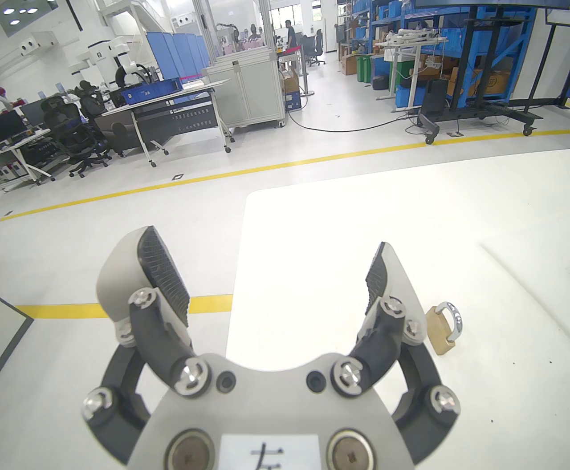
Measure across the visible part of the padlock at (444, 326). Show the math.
Actual size ≈ 4.3 cm
Edges: (436, 306), (453, 347)
Size in the image = √((453 - 436)² + (347 - 306)²) = 44 px
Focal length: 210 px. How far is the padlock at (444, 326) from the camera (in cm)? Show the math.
Depth = focal length × actual size / size in the image = 210 × 4.3 / 44 = 20.5 cm
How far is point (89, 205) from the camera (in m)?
2.401
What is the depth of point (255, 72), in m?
2.678
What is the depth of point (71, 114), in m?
3.166
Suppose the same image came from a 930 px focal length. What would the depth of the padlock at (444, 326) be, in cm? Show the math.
Depth = focal length × actual size / size in the image = 930 × 4.3 / 44 = 90.9 cm
